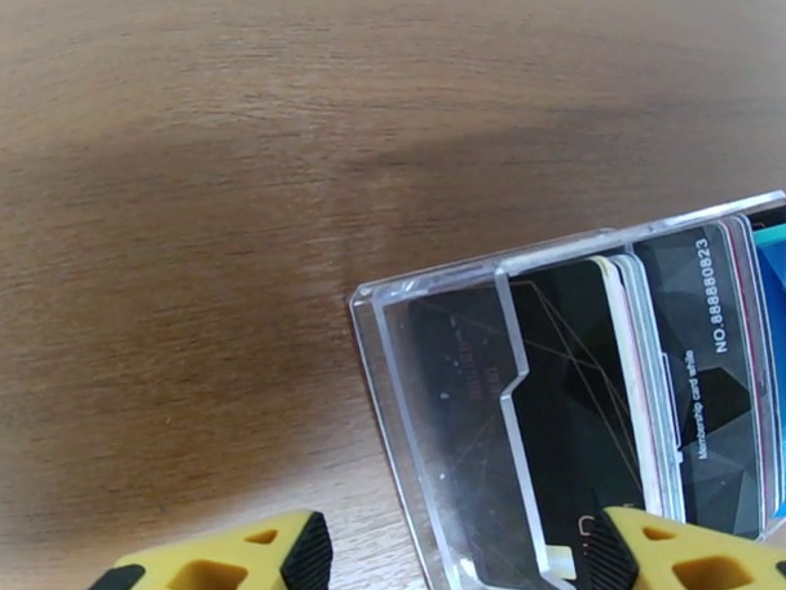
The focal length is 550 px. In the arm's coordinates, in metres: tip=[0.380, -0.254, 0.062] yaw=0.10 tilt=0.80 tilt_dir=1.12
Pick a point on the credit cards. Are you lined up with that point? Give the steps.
Credit cards: pixel (711, 369)
Going straight down, the gripper lands at: (378, 471)
Offset right in the picture ~ 0.060 m
Offset up in the picture ~ 0.026 m
Picture right, in the arm's axes = (cos(yaw), sin(yaw)) = (cos(0.10), sin(0.10)) = (0.995, 0.100)
Picture up, in the arm's axes = (-sin(yaw), cos(yaw)) = (-0.100, 0.995)
Move = offset right * picture right + offset up * picture up = 0.060 * (0.995, 0.100) + 0.026 * (-0.100, 0.995) = (0.057, 0.032) m
Goal = tip + move = (0.380, -0.254) + (0.057, 0.032) = (0.437, -0.222) m
Distance to move = sqrt(0.057**2 + 0.032**2) = 0.065 m
Lined up (within 0.02 m)? 0.065 >= 0.02, so no
